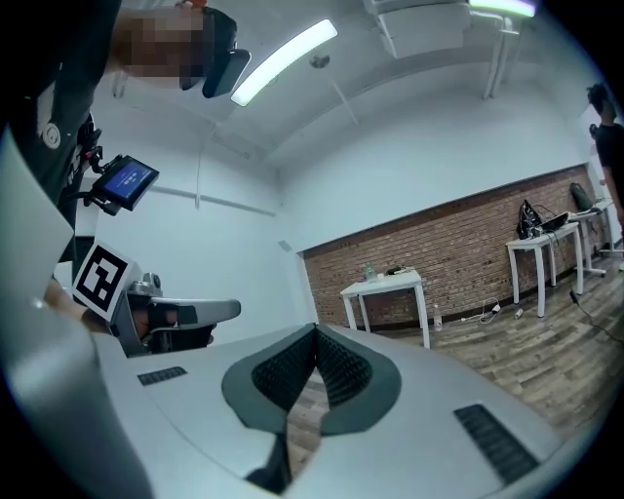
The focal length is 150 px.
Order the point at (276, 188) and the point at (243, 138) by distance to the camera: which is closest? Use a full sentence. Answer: The point at (276, 188) and the point at (243, 138) differ in depth, and the closer of them is the point at (243, 138).
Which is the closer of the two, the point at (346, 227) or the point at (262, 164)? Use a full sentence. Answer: Of the point at (262, 164) and the point at (346, 227), the one nearer the lens is the point at (346, 227).
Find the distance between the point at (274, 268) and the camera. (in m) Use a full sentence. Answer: Along the camera's viewing axis, the point at (274, 268) is 2.13 m out.
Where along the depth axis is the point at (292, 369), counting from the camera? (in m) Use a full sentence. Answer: In camera coordinates, the point at (292, 369) has a depth of 0.08 m.
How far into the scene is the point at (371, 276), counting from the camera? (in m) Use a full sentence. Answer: The z-distance from the camera to the point at (371, 276) is 1.57 m.
